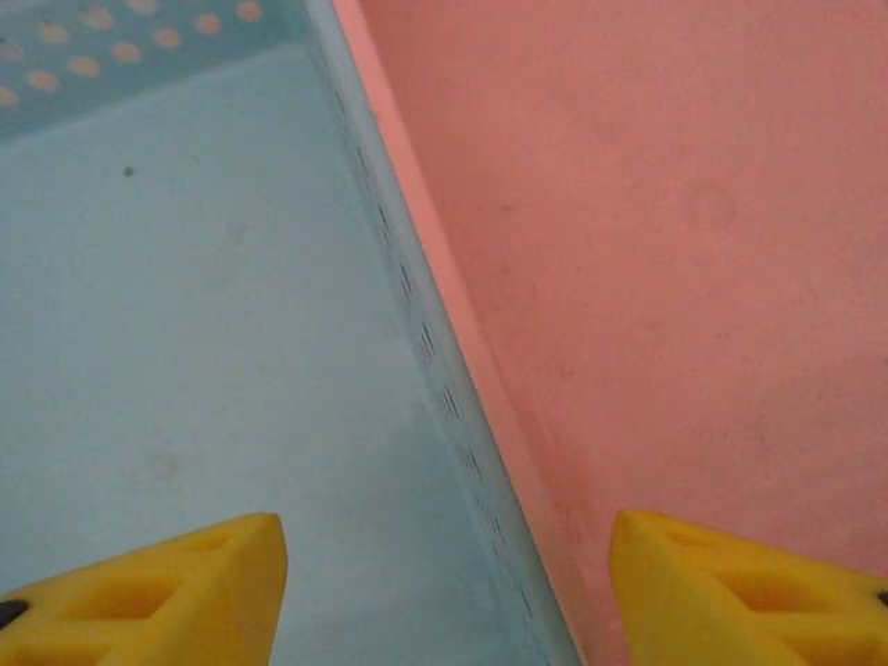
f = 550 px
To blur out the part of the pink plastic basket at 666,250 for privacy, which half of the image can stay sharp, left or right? Left.
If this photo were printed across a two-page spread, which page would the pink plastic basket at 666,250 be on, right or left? Right.
